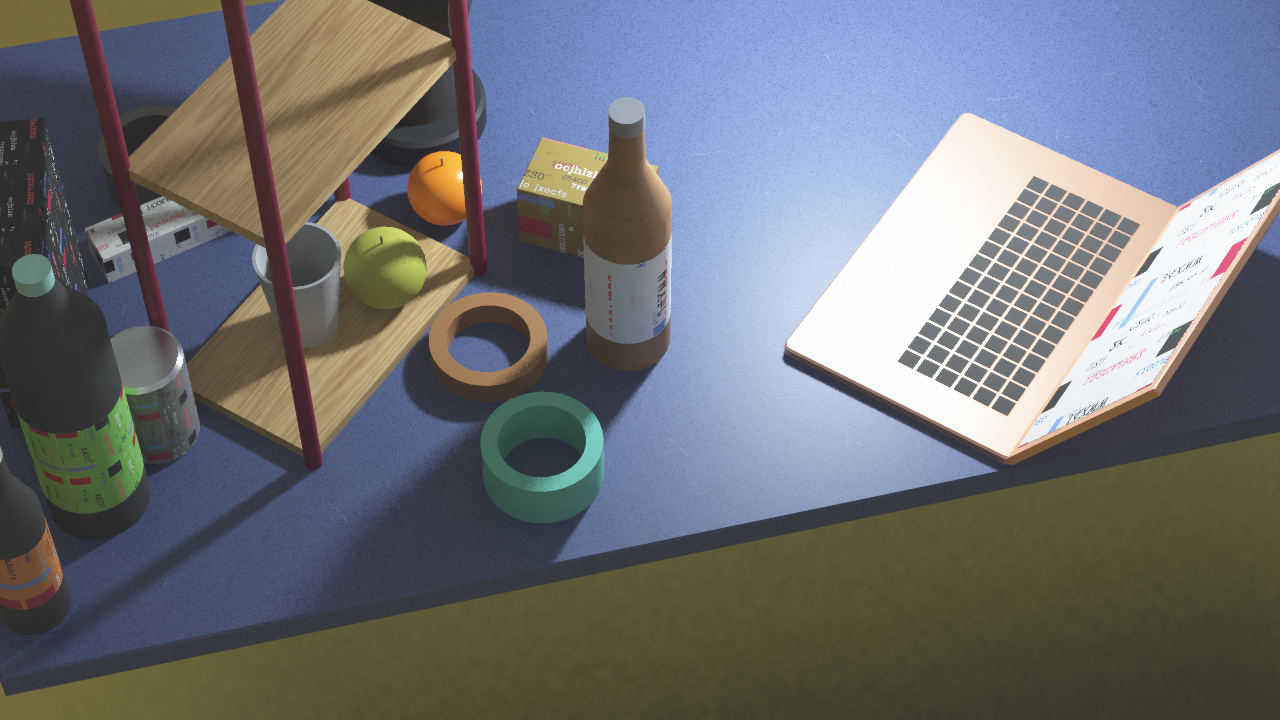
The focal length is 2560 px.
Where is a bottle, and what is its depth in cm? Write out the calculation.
Position in the image: (71, 404)
Opposite edges: (16, 410), (121, 381)
Apparent span = √((121 − 16)² + (410 − 381)²) = 109 px
True span ≈ 8.6 cm
Distance = focal length × true span / apparent span = 2560 × 8.6 / 109 = 202.0 cm
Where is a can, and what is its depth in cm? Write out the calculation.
Position in the image: (157, 392)
Opposite edges: (141, 326), (177, 457)
Apparent span = √((177 − 141)² + (457 − 326)²) = 136 px
True span ≈ 12.3 cm
Distance = focal length × true span / apparent span = 2560 × 12.3 / 136 = 231.5 cm
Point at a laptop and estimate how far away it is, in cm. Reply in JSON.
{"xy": [1029, 291], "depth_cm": 234.2}
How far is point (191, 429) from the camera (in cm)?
223.4
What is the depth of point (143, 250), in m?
2.130
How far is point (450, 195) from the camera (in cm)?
236.1
